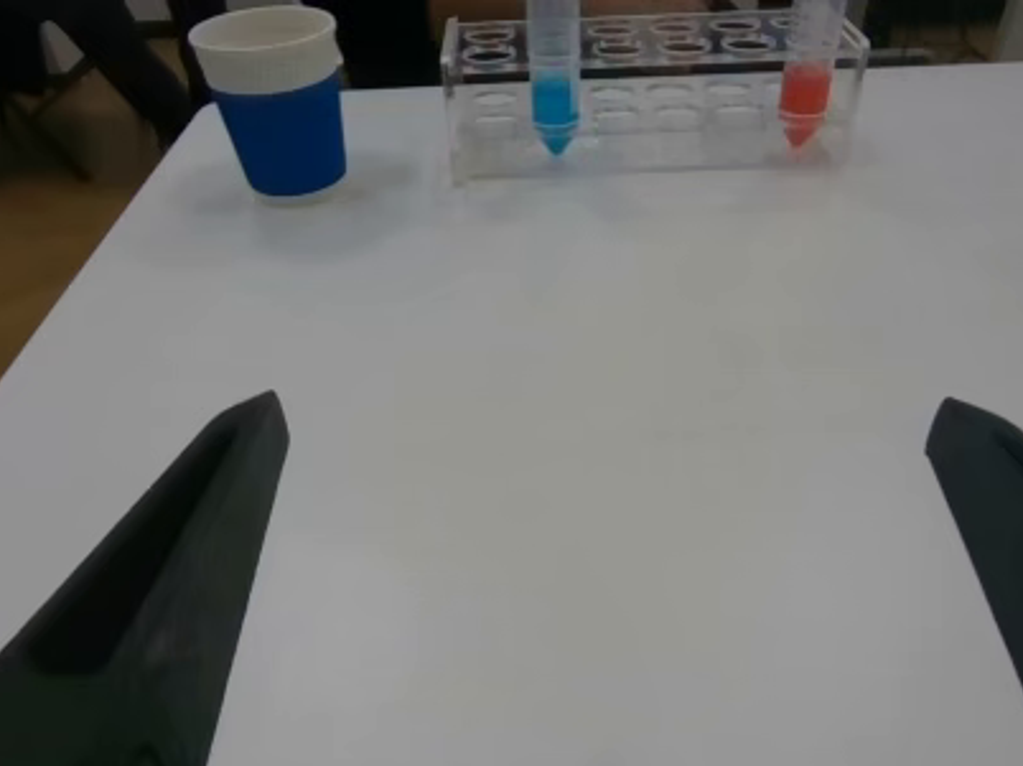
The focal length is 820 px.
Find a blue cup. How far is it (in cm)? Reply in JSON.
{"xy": [265, 49], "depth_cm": 40.7}
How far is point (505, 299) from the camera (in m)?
0.400
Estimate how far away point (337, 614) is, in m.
0.267
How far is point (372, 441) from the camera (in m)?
0.327
